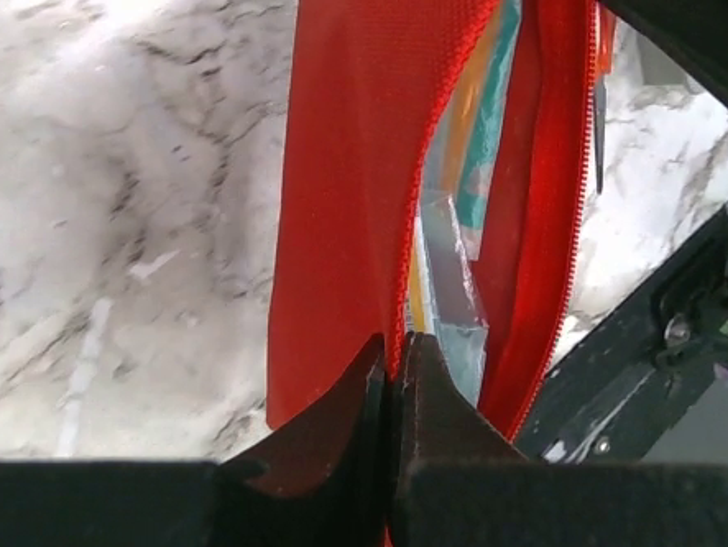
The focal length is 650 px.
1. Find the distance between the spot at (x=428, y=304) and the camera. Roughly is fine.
17 centimeters.
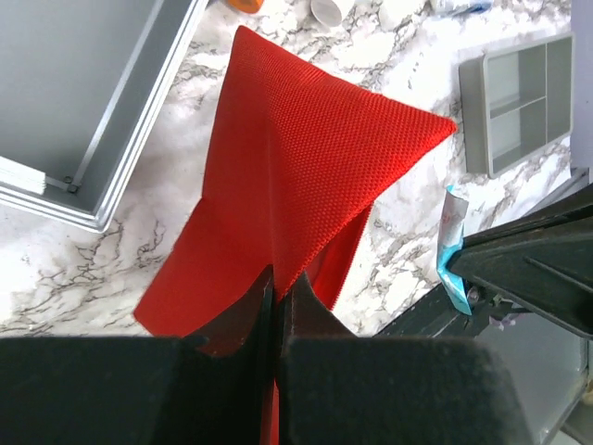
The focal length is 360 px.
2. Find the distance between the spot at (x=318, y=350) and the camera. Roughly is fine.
3 centimeters.
